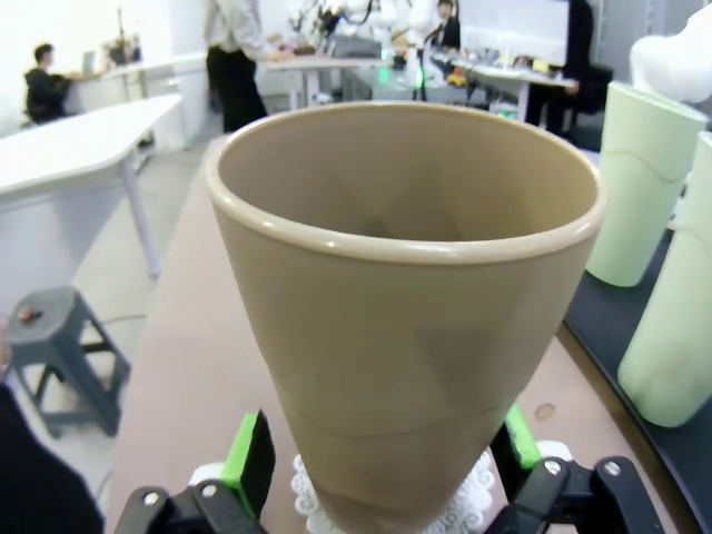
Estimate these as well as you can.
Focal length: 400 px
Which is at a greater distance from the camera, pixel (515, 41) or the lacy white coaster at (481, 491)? pixel (515, 41)
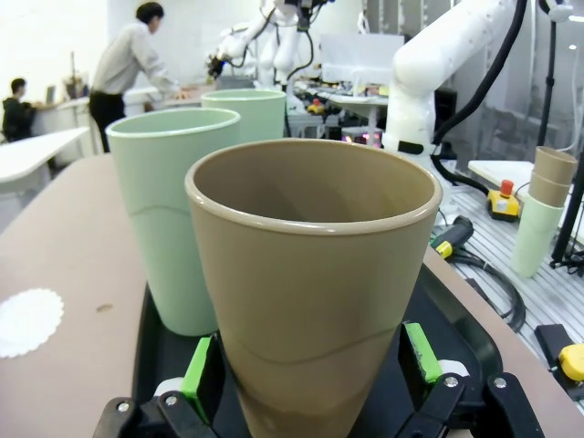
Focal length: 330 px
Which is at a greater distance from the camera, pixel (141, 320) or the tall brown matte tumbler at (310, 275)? pixel (141, 320)
